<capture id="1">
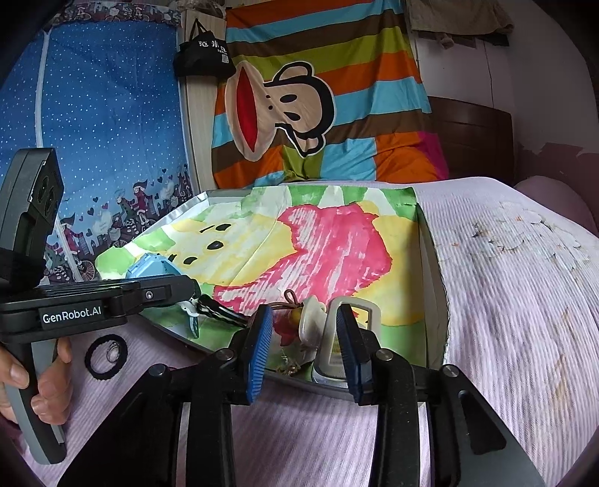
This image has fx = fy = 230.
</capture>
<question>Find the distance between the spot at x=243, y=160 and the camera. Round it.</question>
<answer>118 centimetres</answer>
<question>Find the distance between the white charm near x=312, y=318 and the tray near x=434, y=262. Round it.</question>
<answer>12 centimetres</answer>
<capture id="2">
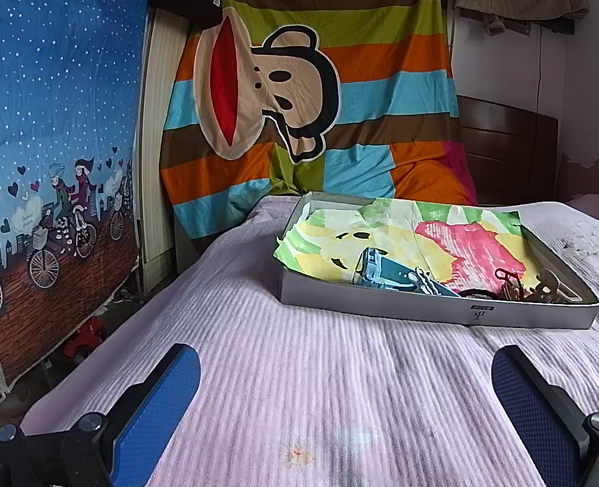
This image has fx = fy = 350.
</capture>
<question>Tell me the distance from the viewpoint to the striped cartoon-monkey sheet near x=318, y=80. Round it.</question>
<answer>147 centimetres</answer>
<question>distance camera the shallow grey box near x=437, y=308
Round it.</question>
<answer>28 centimetres</answer>
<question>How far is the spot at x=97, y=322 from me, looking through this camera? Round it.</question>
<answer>97 centimetres</answer>
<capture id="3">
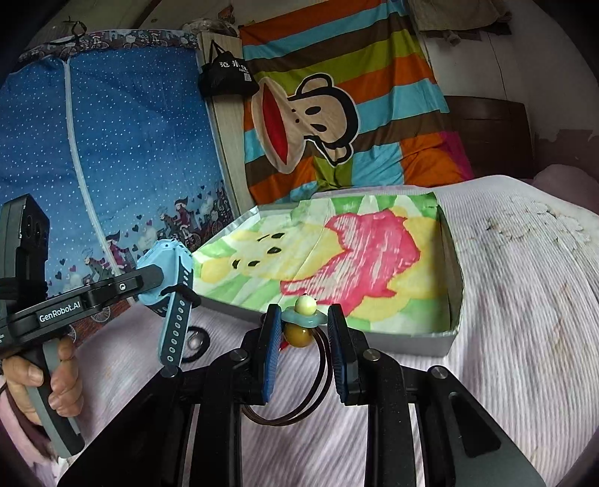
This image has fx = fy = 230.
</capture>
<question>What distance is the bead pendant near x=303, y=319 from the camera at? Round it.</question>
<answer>11 centimetres</answer>
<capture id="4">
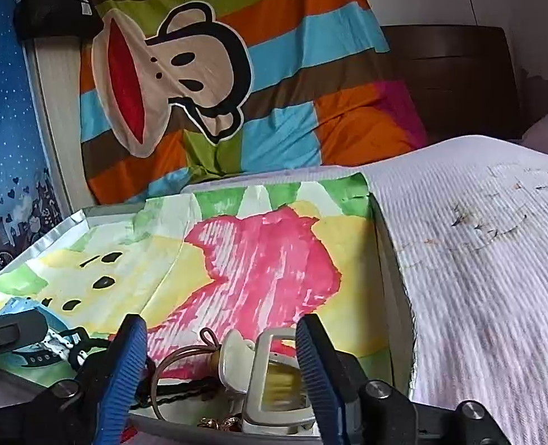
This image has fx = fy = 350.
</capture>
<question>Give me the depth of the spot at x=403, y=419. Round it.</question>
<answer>7 centimetres</answer>
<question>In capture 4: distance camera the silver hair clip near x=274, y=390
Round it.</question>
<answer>16 centimetres</answer>
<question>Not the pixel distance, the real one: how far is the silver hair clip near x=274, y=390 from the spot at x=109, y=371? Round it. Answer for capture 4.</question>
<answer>11 centimetres</answer>
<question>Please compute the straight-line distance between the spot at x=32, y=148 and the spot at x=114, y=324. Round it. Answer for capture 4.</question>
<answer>103 centimetres</answer>
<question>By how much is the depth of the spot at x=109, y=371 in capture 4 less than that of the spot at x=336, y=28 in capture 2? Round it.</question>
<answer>137 centimetres</answer>
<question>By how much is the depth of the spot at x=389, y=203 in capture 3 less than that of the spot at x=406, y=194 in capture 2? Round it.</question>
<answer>91 centimetres</answer>
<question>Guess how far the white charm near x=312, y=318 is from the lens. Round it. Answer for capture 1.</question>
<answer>13 centimetres</answer>
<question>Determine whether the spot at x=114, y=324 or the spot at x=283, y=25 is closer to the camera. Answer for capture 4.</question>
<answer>The spot at x=114, y=324</answer>
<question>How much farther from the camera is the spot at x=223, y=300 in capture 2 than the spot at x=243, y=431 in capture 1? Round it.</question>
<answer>18 centimetres</answer>
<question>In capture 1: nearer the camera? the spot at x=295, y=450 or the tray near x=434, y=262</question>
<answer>The spot at x=295, y=450</answer>
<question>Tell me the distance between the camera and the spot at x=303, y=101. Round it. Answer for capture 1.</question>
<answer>117 centimetres</answer>
